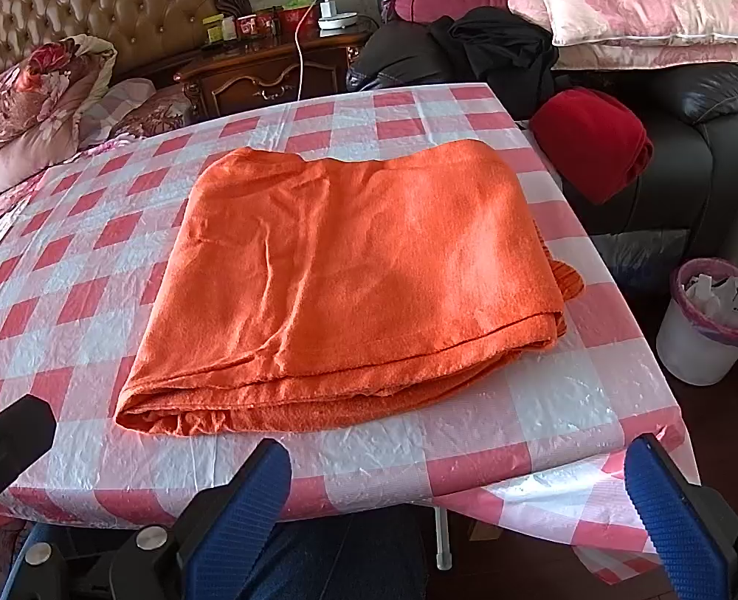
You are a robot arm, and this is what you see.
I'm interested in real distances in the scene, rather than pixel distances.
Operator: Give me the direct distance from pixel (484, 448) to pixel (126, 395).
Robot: Approx. 22.3 centimetres
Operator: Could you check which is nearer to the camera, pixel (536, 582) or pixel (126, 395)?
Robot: Pixel (126, 395)
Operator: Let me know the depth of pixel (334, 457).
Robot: Approx. 24.6 centimetres
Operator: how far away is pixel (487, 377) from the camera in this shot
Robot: Approx. 26.6 centimetres
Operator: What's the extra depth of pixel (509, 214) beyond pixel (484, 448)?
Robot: Approx. 5.6 centimetres
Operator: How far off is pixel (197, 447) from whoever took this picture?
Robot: Approx. 26.3 centimetres
